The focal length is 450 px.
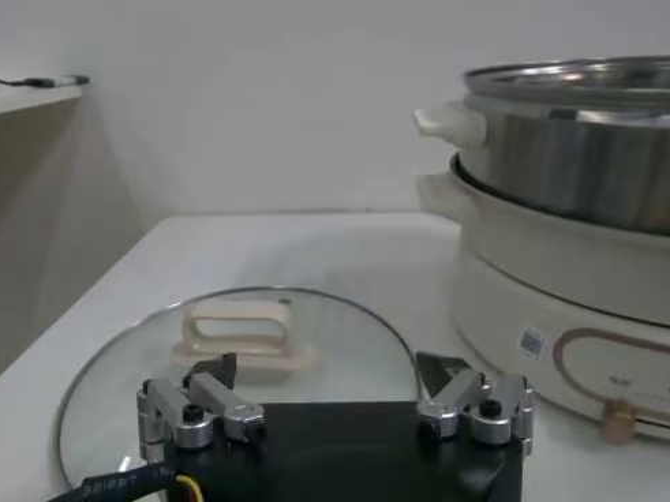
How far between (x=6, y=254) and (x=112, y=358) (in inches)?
21.54

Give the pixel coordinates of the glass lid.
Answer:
(244, 358)

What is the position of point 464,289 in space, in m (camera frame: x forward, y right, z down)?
(0.386, 0.109, 0.033)

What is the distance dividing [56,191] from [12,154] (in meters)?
0.086

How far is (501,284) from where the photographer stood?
336 millimetres

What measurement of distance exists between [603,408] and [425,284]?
224mm

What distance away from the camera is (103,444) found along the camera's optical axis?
0.304 meters

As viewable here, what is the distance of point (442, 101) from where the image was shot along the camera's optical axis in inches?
25.14

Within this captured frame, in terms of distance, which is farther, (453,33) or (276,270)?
(453,33)

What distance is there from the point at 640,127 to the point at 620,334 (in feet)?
0.413

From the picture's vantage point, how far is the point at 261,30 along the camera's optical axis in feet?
1.988

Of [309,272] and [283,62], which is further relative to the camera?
[283,62]

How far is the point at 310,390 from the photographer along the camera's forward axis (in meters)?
0.354

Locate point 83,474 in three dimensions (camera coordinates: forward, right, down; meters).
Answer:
(0.281, -0.166, 0.147)

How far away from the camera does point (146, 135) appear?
0.671m

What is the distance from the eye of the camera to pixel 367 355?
15.45 inches

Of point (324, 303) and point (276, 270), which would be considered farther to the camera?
point (276, 270)

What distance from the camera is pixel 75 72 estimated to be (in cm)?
63.7
